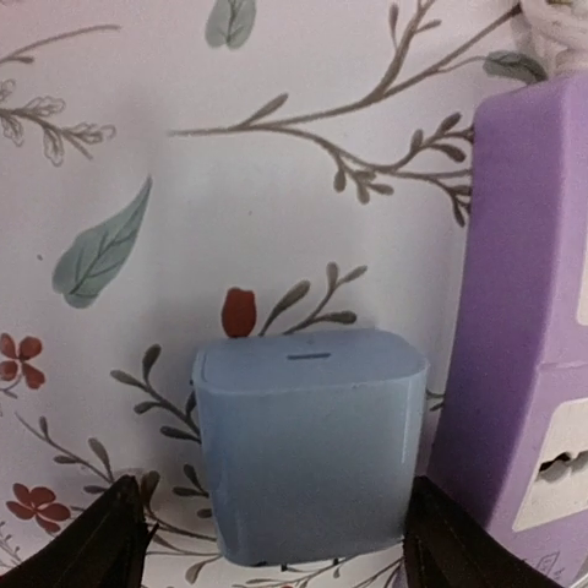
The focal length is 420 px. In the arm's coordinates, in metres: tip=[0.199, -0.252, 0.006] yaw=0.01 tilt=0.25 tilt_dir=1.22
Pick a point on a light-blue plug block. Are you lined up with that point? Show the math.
Light-blue plug block: pixel (308, 442)
Where the gripper would land: (274, 503)
Gap right in the picture: about 0.004 m
Gap up in the picture: about 0.031 m
Picture right, in the arm's axes = (cos(yaw), sin(yaw)) = (cos(0.01), sin(0.01)) = (1.000, 0.010)
Picture up, in the arm's axes = (-sin(yaw), cos(yaw)) = (-0.010, 1.000)
Move = gap right * picture right + gap up * picture up = 0.004 * (1.000, 0.010) + 0.031 * (-0.010, 1.000) = (0.004, 0.031) m
Target = tip + move = (0.199, -0.252) + (0.004, 0.031) = (0.203, -0.221) m
Length of the move = sqrt(0.004^2 + 0.031^2) = 0.031 m
Lined up (within 0.02 m)? 0.031 >= 0.02, so no
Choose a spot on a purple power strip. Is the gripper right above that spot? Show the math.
Purple power strip: pixel (571, 319)
Where the gripper would land: (274, 503)
Gap right in the picture: about 0.053 m
Gap up in the picture: about 0.051 m
Picture right, in the arm's axes = (cos(yaw), sin(yaw)) = (cos(0.01), sin(0.01)) = (1.000, 0.010)
Picture up, in the arm's axes = (-sin(yaw), cos(yaw)) = (-0.010, 1.000)
Move = gap right * picture right + gap up * picture up = 0.053 * (1.000, 0.010) + 0.051 * (-0.010, 1.000) = (0.052, 0.052) m
Target = tip + move = (0.199, -0.252) + (0.052, 0.052) = (0.251, -0.200) m
Length of the move = sqrt(0.052^2 + 0.052^2) = 0.074 m
Lined up (within 0.02 m)? 0.074 >= 0.02, so no
